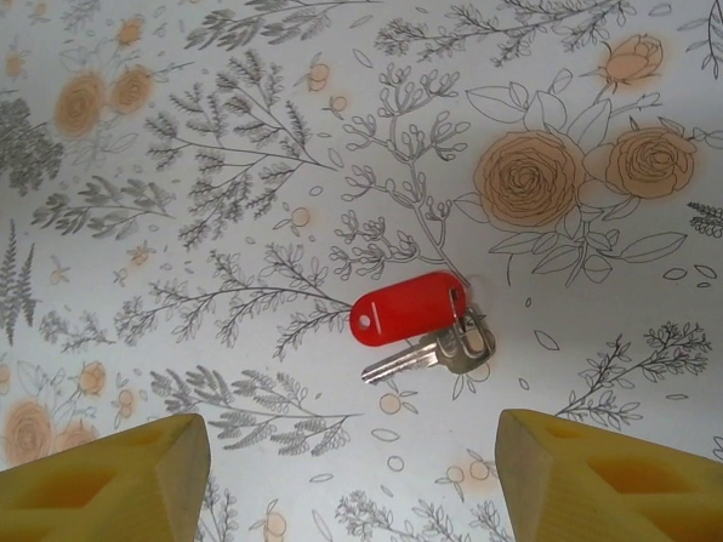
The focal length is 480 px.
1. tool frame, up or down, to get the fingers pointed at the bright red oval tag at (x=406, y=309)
down
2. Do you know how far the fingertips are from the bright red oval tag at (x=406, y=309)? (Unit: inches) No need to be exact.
4
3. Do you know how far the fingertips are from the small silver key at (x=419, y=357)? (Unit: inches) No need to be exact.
4
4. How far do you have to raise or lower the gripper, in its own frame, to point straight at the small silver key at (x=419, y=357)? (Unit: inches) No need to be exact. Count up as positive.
-2
